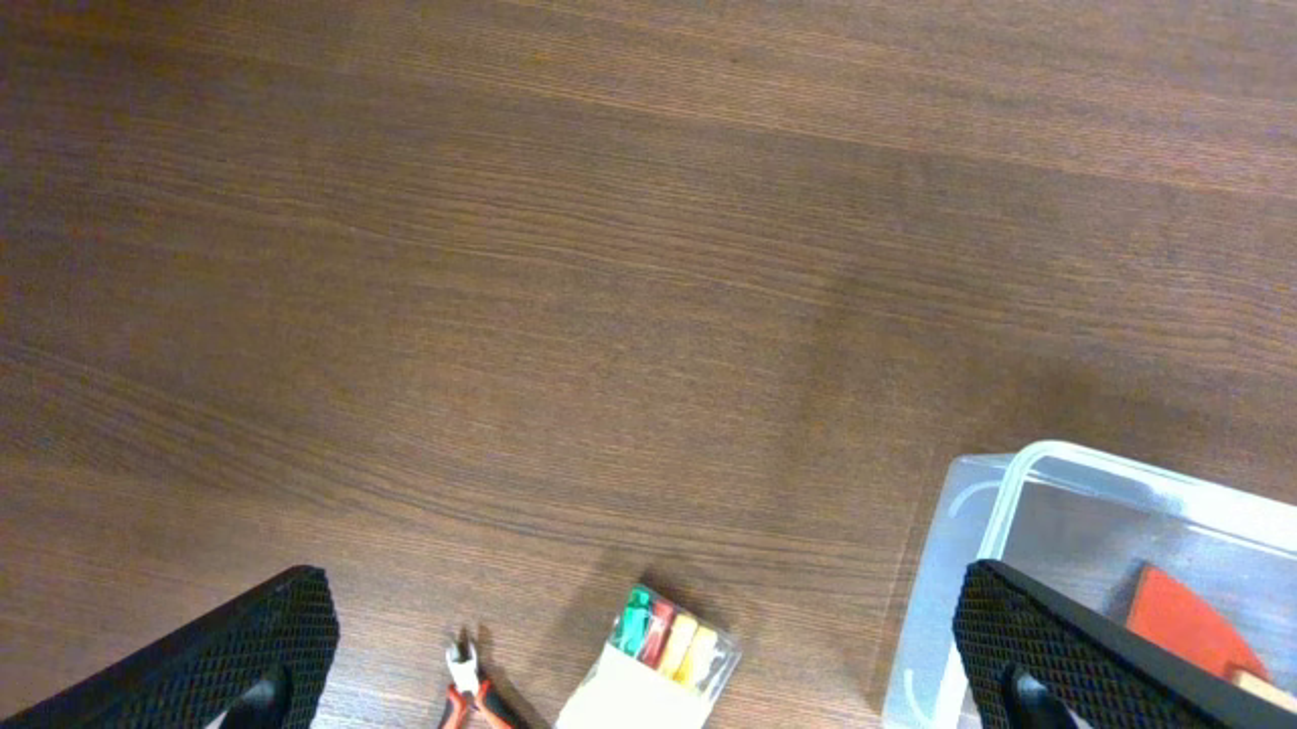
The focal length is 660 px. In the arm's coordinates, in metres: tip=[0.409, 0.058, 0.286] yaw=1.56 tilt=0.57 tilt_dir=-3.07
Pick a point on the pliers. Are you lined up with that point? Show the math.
Pliers: at (471, 691)
Going straight down, the gripper lands at: (674, 481)
Offset right in the picture ≈ -0.115 m
Offset up in the picture ≈ -0.120 m
Picture right, in the arm's axes = (cos(yaw), sin(yaw)) = (cos(1.56), sin(1.56)) = (0.011, 1.000)
Picture up, in the arm's axes = (-sin(yaw), cos(yaw)) = (-1.000, 0.011)
Move = offset right × picture right + offset up × picture up = -0.115 × (0.011, 1.000) + (-0.120) × (-1.000, 0.011) = (0.119, -0.116) m
New position = tip + move = (0.409, 0.058) + (0.119, -0.116) = (0.528, -0.058) m
Length of the move = √(0.119² + (-0.116)²) = 0.166 m
Lined up (within 0.02 m)? 0.166 ≥ 0.02, so no
